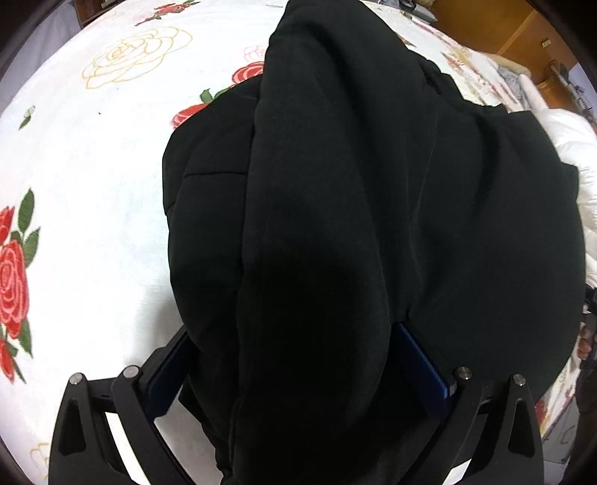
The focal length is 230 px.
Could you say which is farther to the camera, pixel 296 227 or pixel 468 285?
pixel 468 285

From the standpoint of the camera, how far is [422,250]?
0.117 metres

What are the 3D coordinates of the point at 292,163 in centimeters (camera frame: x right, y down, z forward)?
(-0.1, -3.2, 7.4)

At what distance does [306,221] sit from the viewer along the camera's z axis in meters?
0.074

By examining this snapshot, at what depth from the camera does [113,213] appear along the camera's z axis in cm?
12.3

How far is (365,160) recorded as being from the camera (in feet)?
0.313

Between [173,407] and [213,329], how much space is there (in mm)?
85

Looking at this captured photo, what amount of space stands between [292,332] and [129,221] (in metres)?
0.132

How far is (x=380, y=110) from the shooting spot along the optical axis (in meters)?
0.095

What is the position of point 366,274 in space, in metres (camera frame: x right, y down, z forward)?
(0.025, 0.006, 0.078)

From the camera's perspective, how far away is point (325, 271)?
7.5 centimetres

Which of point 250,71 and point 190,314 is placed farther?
point 250,71

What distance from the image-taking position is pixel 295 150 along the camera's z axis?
0.246 feet

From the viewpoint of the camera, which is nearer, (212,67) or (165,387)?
(165,387)

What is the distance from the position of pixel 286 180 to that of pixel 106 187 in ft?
0.500

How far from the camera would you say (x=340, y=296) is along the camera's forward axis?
75mm

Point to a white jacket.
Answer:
[575,137]

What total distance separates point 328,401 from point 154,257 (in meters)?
0.125

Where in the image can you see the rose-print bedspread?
(92, 167)

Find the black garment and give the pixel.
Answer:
[373,205]
